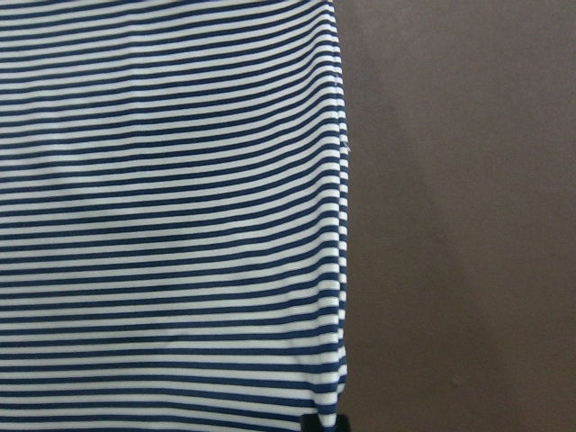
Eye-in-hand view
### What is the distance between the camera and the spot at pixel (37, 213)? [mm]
~209 millimeters

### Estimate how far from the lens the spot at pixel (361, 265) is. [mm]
~203 millimeters

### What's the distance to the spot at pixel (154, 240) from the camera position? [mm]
~202 millimeters

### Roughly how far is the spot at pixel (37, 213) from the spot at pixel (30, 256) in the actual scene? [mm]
~22 millimeters

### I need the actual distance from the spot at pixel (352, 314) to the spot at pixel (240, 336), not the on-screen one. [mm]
~55 millimeters

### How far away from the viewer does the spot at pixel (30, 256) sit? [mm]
~206 millimeters

